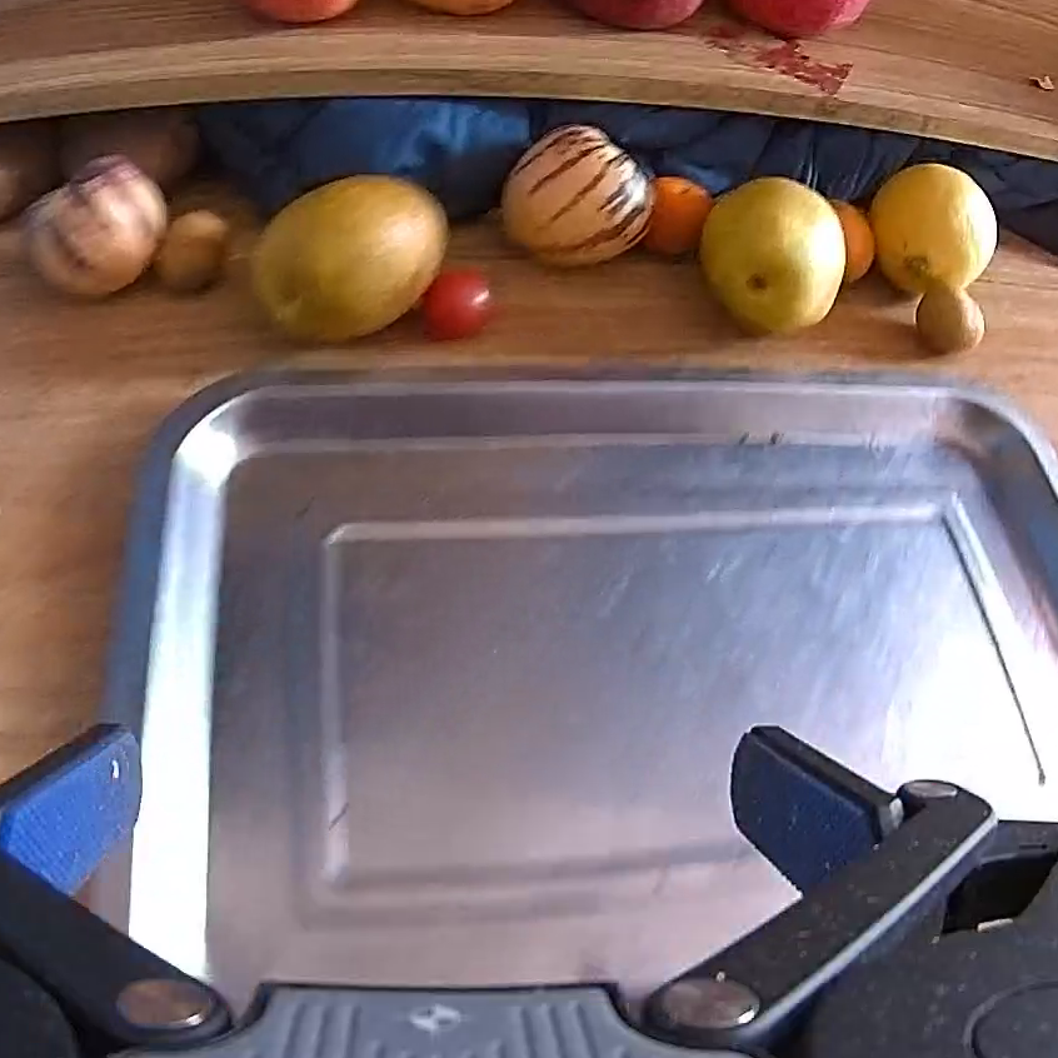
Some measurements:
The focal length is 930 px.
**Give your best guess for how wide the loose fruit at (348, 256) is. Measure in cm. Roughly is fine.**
Roughly 7 cm.

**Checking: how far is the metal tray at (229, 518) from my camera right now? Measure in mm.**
Roughly 265 mm.

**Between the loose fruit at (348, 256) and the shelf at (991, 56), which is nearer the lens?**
The loose fruit.

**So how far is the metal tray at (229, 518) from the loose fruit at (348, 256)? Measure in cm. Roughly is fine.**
Roughly 9 cm.

